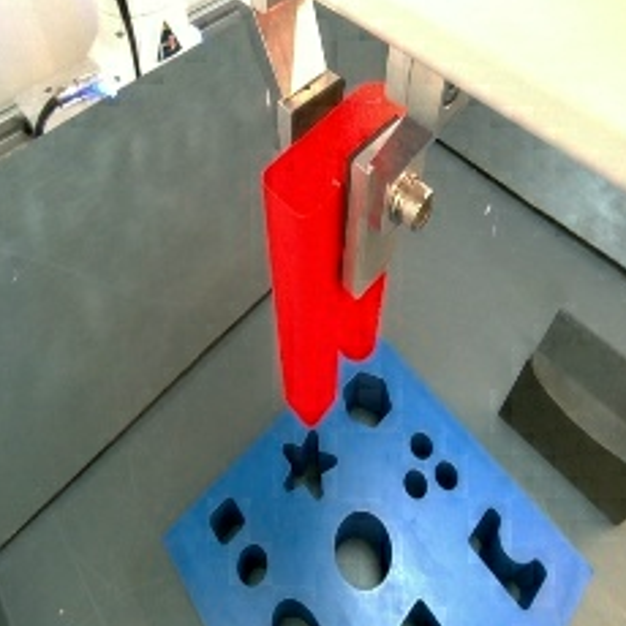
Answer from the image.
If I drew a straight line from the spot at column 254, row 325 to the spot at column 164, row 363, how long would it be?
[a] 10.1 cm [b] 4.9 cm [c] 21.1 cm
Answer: a
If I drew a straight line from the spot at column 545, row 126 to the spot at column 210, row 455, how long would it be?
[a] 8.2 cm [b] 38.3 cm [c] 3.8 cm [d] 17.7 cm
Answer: b
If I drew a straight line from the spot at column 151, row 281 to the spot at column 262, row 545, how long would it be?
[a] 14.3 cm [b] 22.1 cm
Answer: b
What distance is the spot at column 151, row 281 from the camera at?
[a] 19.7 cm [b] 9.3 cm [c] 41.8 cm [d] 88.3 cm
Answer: c
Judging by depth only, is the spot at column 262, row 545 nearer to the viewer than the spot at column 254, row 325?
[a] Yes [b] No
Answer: a
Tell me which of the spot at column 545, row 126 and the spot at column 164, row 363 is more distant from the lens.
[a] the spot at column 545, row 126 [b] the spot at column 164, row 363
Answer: b
